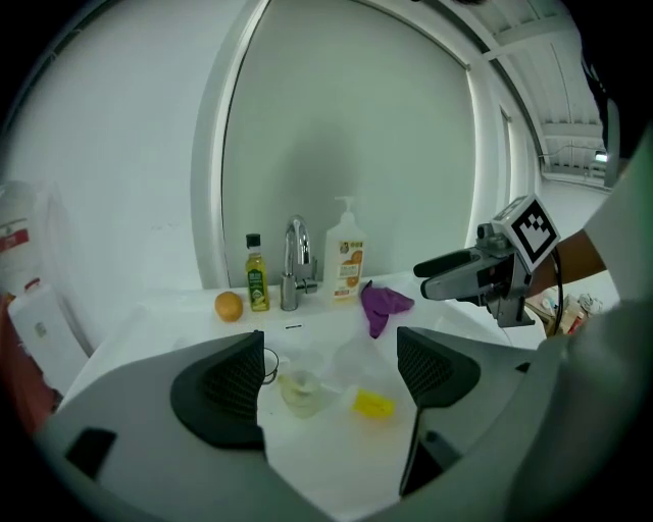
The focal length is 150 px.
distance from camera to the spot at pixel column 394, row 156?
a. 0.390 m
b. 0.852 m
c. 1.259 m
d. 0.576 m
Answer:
d
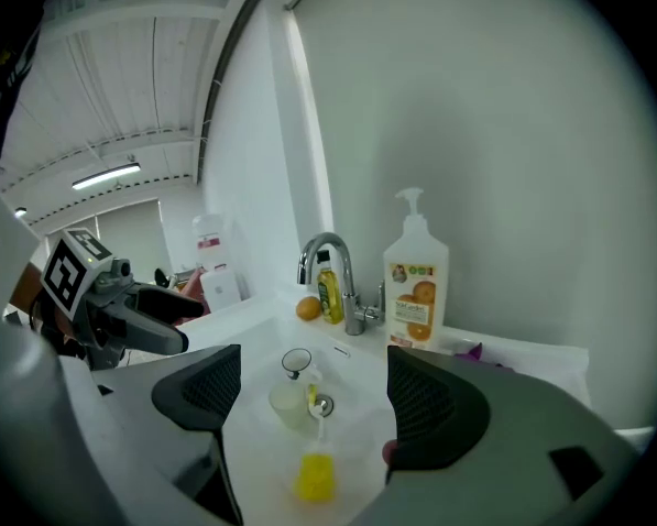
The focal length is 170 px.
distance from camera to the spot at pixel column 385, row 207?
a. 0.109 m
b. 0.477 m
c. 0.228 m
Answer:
b
